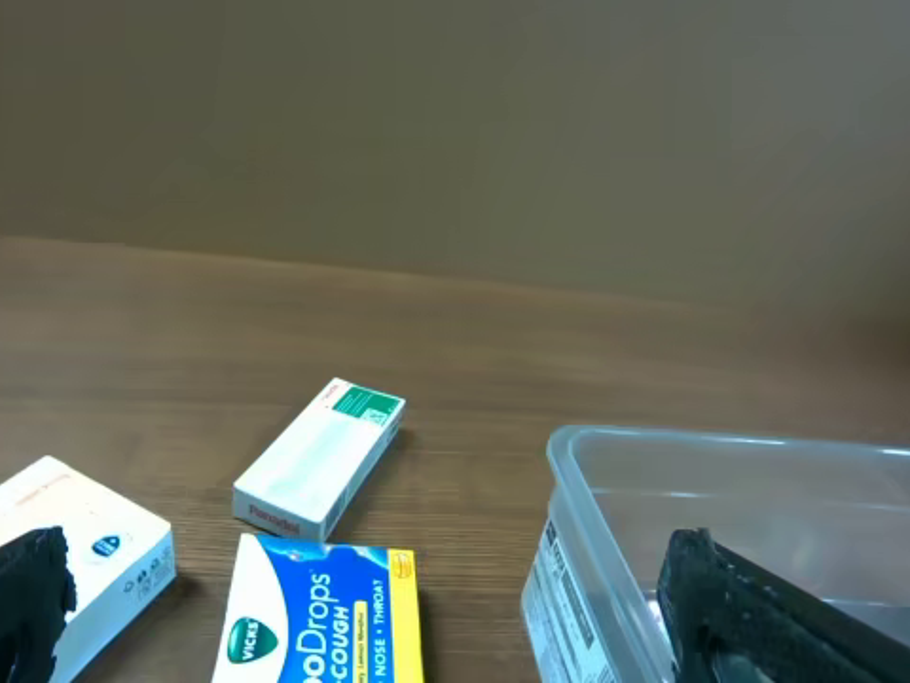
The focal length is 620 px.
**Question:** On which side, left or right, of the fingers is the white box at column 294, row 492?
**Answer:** Left, I think.

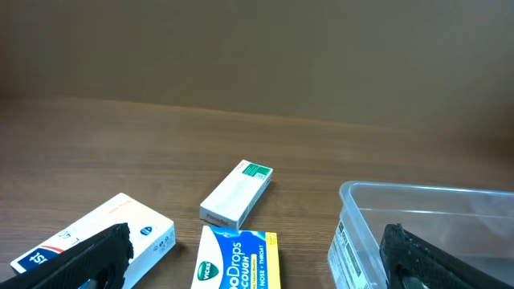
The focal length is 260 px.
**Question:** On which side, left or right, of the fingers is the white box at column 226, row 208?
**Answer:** Left, I think.

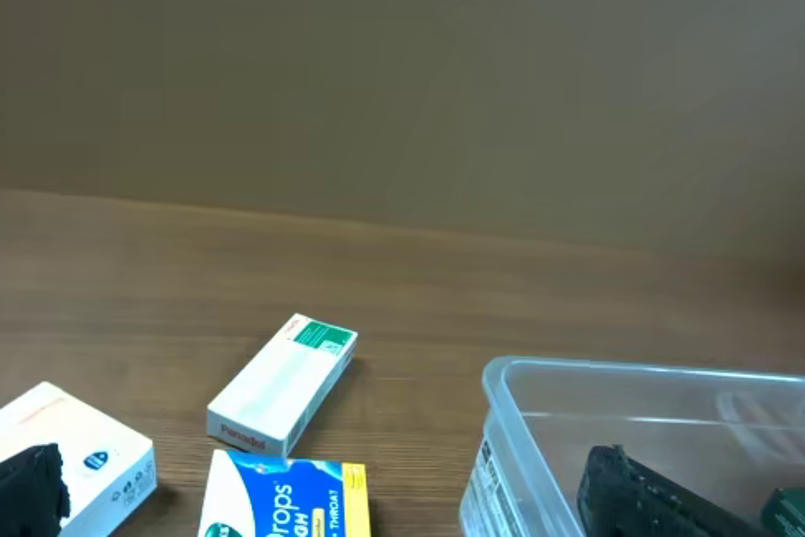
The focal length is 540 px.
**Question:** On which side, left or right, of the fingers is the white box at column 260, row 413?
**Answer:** Left, I think.

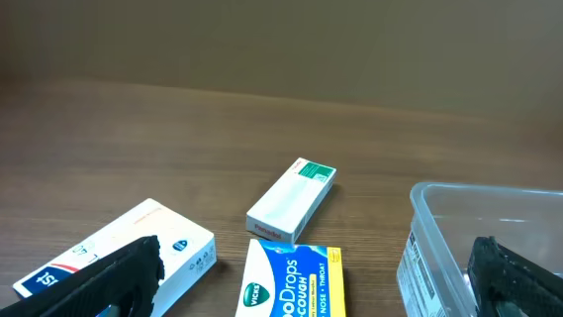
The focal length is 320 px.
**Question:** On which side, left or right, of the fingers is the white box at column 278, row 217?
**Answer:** Left, I think.

